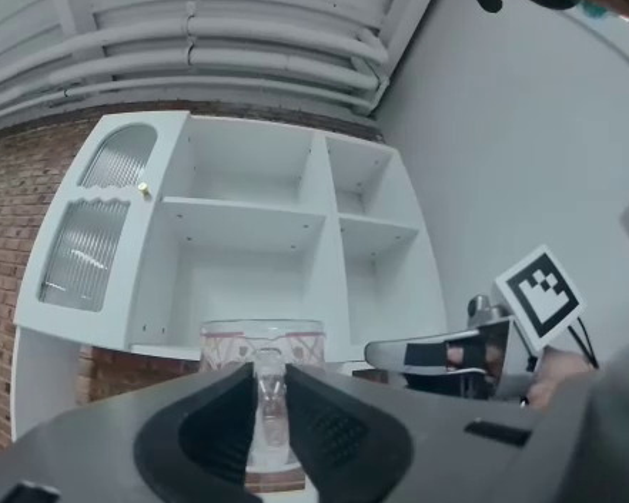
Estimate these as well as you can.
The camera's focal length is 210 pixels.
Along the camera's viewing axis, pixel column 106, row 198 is 13 inches out.
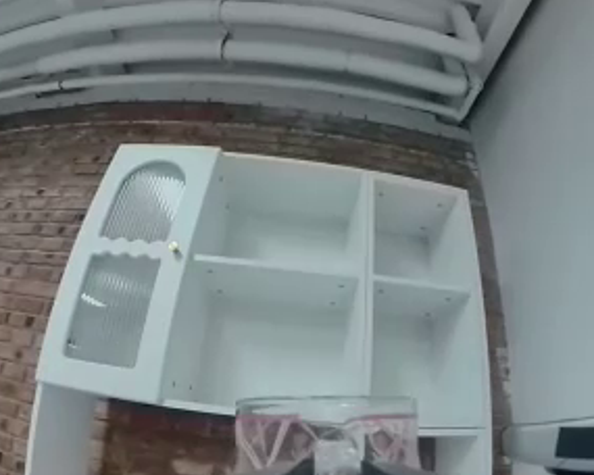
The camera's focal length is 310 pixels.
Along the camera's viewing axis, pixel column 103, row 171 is 50 inches out.
